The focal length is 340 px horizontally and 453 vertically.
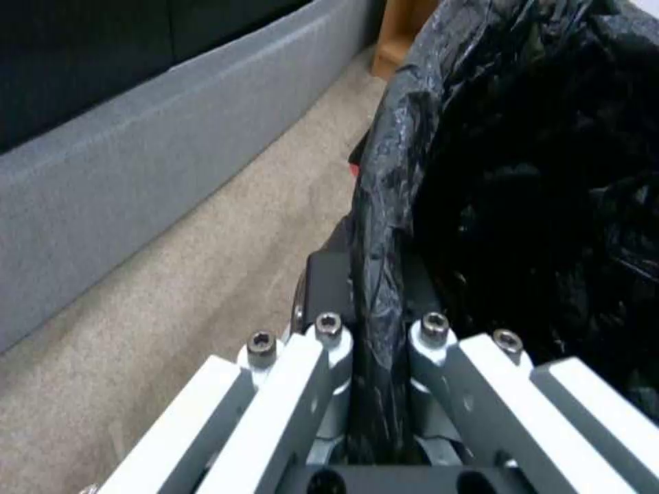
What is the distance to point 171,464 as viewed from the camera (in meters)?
0.06

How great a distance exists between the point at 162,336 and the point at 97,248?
122 millimetres

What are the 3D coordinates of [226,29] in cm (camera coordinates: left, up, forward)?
(16.4, 26.0, 53.5)

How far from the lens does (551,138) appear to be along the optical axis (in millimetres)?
178

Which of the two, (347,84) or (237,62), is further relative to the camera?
(347,84)

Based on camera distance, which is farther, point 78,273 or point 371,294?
point 78,273

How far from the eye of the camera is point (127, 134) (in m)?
0.41

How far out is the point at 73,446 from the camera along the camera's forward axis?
0.37 meters

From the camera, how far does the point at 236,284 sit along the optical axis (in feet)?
1.73

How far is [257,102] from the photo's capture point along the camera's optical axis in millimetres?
625

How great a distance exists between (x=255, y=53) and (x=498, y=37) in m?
0.51

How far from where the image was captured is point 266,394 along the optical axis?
71 millimetres

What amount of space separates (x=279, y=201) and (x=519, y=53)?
1.738 ft

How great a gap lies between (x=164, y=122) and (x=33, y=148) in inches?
5.87

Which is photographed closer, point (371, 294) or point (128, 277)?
point (371, 294)

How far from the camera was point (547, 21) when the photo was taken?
0.15 metres

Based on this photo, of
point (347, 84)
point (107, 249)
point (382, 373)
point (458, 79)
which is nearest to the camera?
point (382, 373)

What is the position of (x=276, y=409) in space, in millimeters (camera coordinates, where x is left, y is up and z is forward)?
(11, -25, 68)

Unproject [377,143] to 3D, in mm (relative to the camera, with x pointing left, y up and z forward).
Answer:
(-16, 26, 112)

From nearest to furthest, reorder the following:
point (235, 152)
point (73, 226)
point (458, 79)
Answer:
point (458, 79), point (73, 226), point (235, 152)

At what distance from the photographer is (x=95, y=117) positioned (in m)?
0.38

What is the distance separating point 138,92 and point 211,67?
0.400ft

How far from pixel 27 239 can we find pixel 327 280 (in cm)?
41.1
